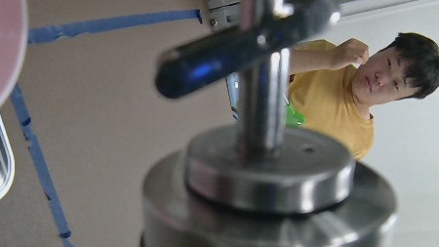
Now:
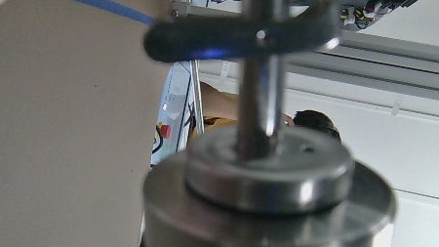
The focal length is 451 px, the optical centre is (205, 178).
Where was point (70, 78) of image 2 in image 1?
[133, 100]
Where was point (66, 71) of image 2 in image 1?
[127, 95]
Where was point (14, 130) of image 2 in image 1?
[101, 165]
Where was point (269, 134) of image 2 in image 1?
moved
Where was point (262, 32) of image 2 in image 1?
moved
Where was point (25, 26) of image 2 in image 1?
[76, 73]
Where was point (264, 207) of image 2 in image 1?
moved
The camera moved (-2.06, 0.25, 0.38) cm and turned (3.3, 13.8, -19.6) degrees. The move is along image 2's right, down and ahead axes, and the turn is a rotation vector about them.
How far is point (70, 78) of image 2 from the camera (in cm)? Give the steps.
In image 1: (133, 100)
Lens distortion: small
Corrected for the turn = (133, 100) rotated by (-3.3, -13.8, 19.6) degrees = (47, 82)
Parallax in x = 47 - 70 = -23 px
Pixels from centre = 47 - 205 = -158 px
Depth = (focal length * move right - pixels from centre * move ahead) / parallax = (451 * (-2.06) - (-158) * 0.38) / (-23) = (-929.06 - (-60.04)) / (-23) = -869.02 / (-23) = 37.8 cm
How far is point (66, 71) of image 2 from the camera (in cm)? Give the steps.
In image 1: (127, 95)
Lens distortion: small
Corrected for the turn = (127, 95) rotated by (-3.3, -13.8, 19.6) degrees = (43, 75)
Parallax in x = 43 - 66 = -23 px
Pixels from centre = 43 - 205 = -162 px
Depth = (focal length * move right - pixels from centre * move ahead) / parallax = (451 * (-2.06) - (-162) * 0.38) / (-23) = (-929.06 - (-61.56)) / (-23) = -867.5 / (-23) = 37.7 cm
